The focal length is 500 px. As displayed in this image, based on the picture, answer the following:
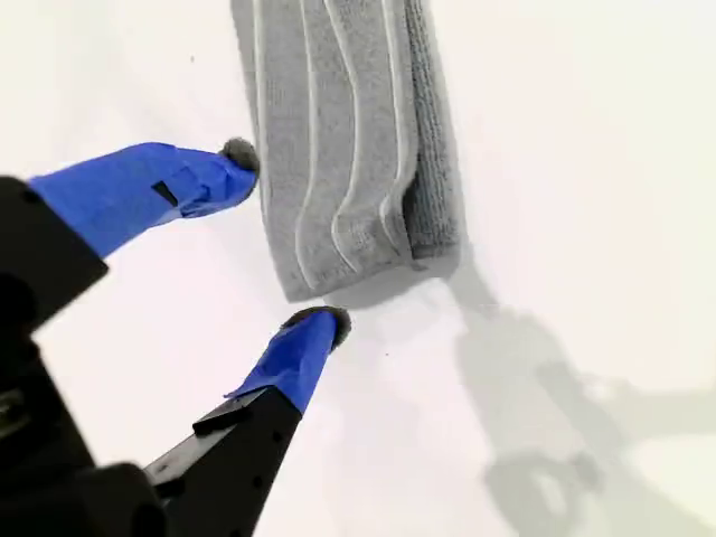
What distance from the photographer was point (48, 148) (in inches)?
14.57

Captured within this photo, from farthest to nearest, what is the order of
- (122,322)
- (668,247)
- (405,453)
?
(122,322), (405,453), (668,247)

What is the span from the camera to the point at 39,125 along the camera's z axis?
1.212 ft

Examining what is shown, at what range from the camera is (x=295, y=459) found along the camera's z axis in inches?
11.55

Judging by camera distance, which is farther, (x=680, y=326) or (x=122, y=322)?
(x=122, y=322)

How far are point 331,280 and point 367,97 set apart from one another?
3.09 inches

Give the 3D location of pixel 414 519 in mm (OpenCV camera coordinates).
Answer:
(26, 126, 254)

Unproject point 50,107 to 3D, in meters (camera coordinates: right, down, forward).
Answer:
(-0.219, -0.113, 0.357)

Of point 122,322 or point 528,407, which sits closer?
point 528,407

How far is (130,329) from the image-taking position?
0.352 metres

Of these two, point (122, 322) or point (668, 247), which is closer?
point (668, 247)

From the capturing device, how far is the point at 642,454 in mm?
191

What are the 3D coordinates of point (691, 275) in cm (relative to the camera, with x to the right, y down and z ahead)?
(11.1, 0.3, 17.1)

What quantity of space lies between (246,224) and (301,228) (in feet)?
0.220

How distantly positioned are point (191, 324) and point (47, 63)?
8.24 inches

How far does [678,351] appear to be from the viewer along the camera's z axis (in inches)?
7.03

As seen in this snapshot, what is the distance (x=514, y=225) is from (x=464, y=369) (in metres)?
0.069

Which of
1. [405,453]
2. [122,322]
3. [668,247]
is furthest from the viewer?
[122,322]

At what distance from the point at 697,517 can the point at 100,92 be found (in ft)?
1.245

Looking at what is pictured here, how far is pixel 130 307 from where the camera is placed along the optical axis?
13.65 inches

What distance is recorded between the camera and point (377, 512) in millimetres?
265

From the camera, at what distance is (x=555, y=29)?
0.177 m

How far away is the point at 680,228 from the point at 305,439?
0.692ft
